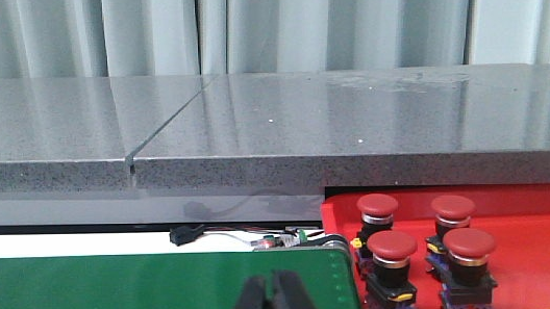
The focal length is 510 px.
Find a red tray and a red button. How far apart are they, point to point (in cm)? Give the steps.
Red tray: pixel (545, 264), depth ≈ 49.5 cm
Red button: pixel (392, 246), depth ≈ 39.9 cm
Gap in the image plane ≈ 17.2 cm
Depth gap = 49.5 − 39.9 = 9.6 cm
Distance = √(gap in the image plane² + depth gap²) = √(17.2² + 9.6²) = 19.7 cm
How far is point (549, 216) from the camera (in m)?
0.575
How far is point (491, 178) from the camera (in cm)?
56.2
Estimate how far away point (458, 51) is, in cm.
116.6
